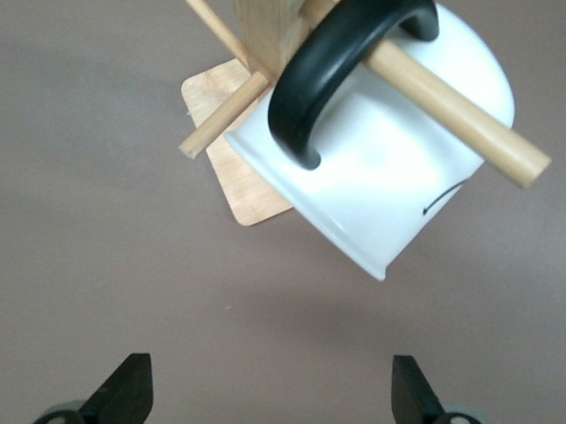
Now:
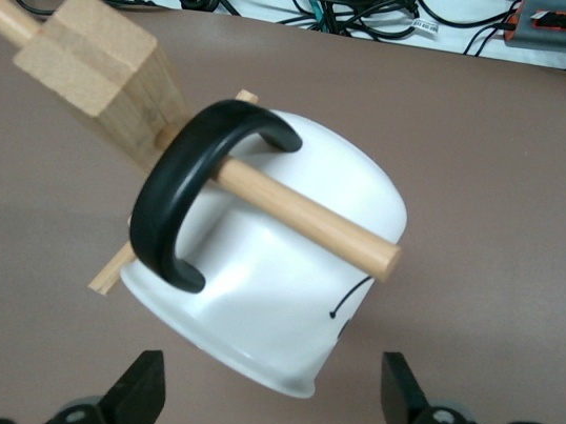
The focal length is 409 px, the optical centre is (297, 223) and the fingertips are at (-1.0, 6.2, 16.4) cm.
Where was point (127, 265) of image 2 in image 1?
[232, 132]
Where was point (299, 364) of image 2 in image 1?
[380, 248]
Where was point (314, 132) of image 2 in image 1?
[451, 21]
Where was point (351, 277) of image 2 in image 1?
[451, 180]
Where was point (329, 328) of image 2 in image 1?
[416, 223]
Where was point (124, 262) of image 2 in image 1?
[217, 129]
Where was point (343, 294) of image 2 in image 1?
[438, 194]
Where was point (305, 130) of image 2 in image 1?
[443, 19]
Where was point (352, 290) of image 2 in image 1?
[447, 193]
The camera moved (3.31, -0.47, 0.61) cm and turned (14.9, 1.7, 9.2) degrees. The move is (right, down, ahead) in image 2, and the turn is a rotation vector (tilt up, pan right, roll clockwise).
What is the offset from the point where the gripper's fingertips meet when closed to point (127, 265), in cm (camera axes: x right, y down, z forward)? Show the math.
In image 1: (232, 132)
Lens distortion: small
Without the rotation = (232, 132) rotated by (-14.9, -1.7, -9.2) degrees = (216, 251)
Parallax in x = 216 - 127 = 89 px
Pixels from centre = 216 - 297 = -81 px
Depth = (focal length * move right - pixels from centre * move ahead) / parallax = (409 * 3.31 - (-81) * 0.61) / 89 = (1353.79 - (-49.41)) / 89 = 1403.2 / 89 = 15.8 cm
Right of the camera = (x - centre x) * depth / focal length = (127 - 297) * 15.8 / 409 = -6.6 cm
Down from the camera = (y - centre y) * depth / focal length = (265 - 223) * 15.8 / 409 = 1.6 cm
Offset = (right, down, depth) - fingertips = (-6.6, 1.6, 15.8) - (-1.0, 6.2, 16.4) = (-5.6, -4.6, -0.6) cm
If I closed now, would that point be between the fingertips? no
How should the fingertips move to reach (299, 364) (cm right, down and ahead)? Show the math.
In image 1: (380, 248)
Lens distortion: small
Without the rotation = (380, 248) rotated by (-14.9, -1.7, -9.2) degrees = (383, 344)
Parallax in x = 383 - 299 = 84 px
Pixels from centre = 383 - 297 = 86 px
Depth = (focal length * move right - pixels from centre * move ahead) / parallax = (409 * 3.31 - 86 * 0.61) / 84 = (1353.79 - 52.46) / 84 = 1301.33 / 84 = 15.5 cm
Right of the camera = (x - centre x) * depth / focal length = (299 - 297) * 15.5 / 409 = 0.1 cm
Down from the camera = (y - centre y) * depth / focal length = (364 - 223) * 15.5 / 409 = 5.3 cm
Offset = (right, down, depth) - fingertips = (0.1, 5.3, 15.5) - (-1.0, 6.2, 16.4) = (1.1, -0.9, -0.9) cm
If I closed now, would that point be between the fingertips? yes
